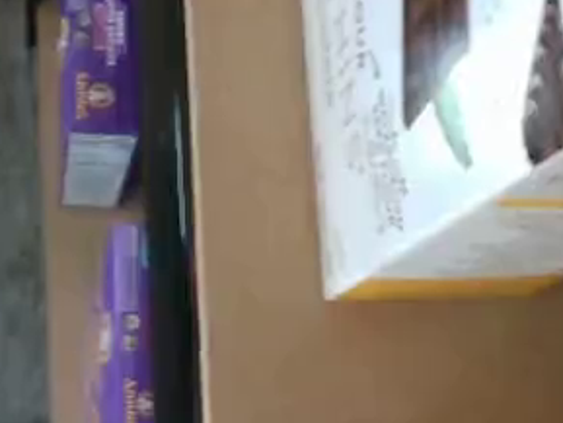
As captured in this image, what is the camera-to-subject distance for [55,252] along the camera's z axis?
930mm

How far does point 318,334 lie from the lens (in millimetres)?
274

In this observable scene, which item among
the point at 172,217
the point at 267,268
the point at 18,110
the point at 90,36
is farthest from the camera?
the point at 18,110

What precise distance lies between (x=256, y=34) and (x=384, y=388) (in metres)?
0.09

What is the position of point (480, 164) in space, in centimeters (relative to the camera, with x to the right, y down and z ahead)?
(3.2, -0.7, 18.7)

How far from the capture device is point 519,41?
172 millimetres

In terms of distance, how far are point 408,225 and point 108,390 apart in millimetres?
538

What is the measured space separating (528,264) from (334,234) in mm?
46

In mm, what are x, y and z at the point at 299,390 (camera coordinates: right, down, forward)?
(4, 41, 269)

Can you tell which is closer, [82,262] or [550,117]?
[550,117]

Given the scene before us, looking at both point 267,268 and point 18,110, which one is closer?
point 267,268

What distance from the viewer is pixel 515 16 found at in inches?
6.78

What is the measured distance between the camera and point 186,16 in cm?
29.0

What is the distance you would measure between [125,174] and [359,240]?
0.60 metres

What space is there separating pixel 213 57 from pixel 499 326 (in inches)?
3.74

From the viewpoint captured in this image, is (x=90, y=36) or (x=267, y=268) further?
(x=90, y=36)

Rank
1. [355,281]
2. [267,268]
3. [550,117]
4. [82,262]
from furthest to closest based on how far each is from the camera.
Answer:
[82,262], [267,268], [355,281], [550,117]

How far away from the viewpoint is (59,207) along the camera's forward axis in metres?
0.94

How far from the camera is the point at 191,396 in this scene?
290 mm

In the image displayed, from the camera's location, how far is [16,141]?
101.3cm

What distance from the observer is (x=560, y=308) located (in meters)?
0.29

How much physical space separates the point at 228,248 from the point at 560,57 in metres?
0.13

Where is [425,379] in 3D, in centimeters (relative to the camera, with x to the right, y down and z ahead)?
(3.4, 4.0, 27.7)
